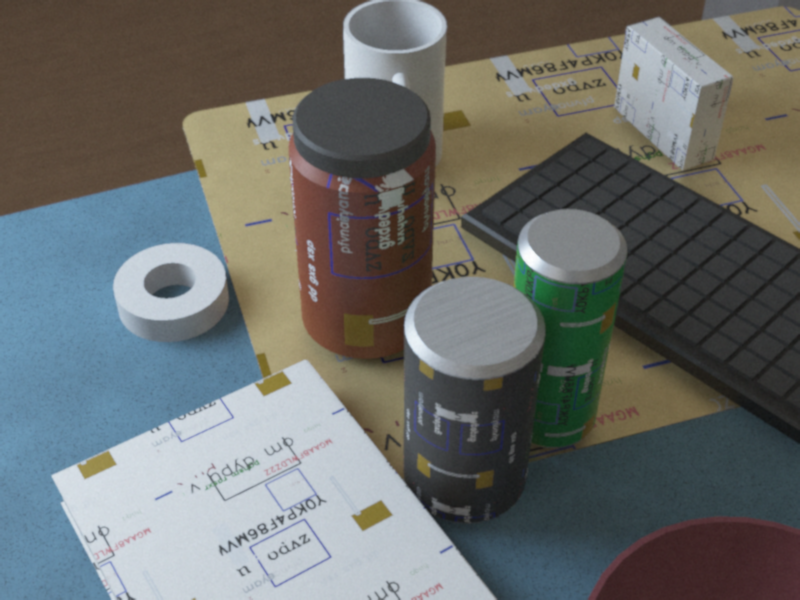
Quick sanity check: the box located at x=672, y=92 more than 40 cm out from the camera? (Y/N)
Y
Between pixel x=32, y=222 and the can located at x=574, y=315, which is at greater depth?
pixel x=32, y=222
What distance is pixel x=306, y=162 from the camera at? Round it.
61 cm
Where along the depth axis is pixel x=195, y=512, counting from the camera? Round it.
59 cm
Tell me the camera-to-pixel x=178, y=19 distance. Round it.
265 cm
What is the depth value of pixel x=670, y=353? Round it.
69 cm
